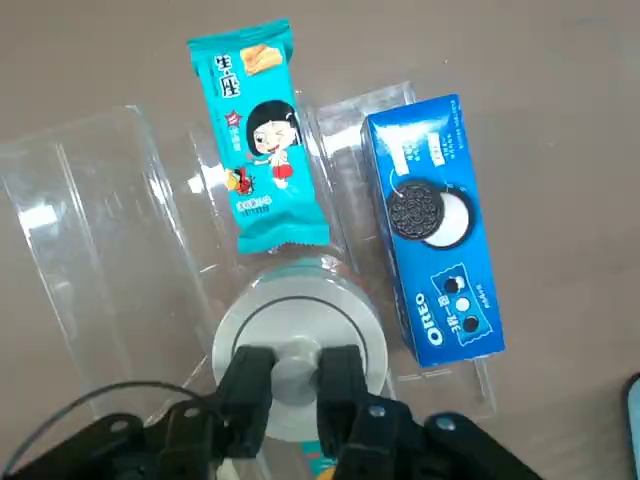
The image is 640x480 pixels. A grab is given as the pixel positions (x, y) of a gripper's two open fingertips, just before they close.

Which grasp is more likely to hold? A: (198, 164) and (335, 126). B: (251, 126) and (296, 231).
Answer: A

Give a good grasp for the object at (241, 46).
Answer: [[212, 159], [323, 137]]

